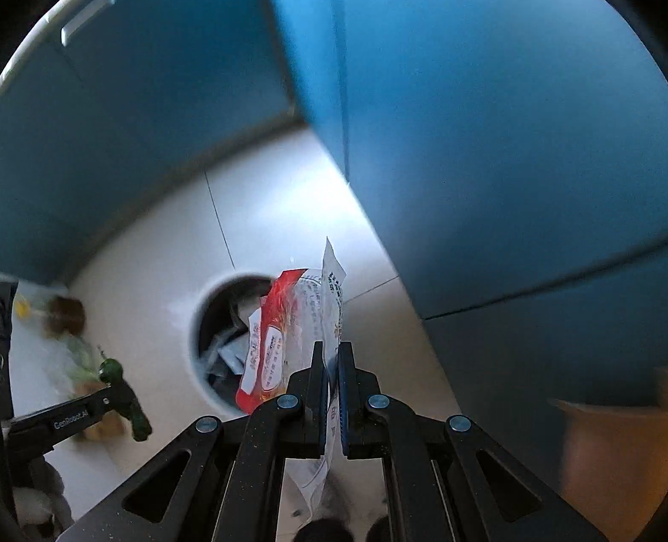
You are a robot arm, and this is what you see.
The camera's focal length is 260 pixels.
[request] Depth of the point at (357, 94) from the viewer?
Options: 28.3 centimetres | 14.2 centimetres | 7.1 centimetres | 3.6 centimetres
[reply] 28.3 centimetres
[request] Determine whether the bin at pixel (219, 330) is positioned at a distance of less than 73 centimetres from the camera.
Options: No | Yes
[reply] Yes
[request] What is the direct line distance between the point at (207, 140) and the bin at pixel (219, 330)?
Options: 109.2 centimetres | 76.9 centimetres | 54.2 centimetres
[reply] 54.2 centimetres
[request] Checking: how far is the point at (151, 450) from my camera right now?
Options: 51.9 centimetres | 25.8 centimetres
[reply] 51.9 centimetres
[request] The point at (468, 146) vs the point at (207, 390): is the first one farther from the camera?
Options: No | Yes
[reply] No
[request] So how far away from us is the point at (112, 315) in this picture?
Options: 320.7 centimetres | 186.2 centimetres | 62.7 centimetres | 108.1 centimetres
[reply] 62.7 centimetres
